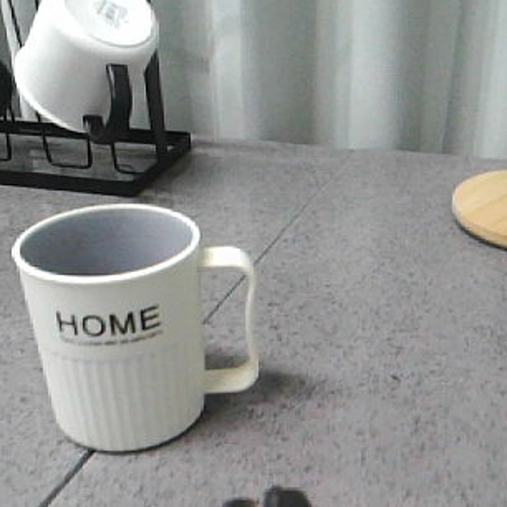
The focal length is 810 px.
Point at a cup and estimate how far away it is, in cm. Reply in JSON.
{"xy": [115, 345], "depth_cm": 35.2}
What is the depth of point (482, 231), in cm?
56.5
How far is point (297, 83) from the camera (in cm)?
76.6
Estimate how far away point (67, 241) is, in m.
0.392
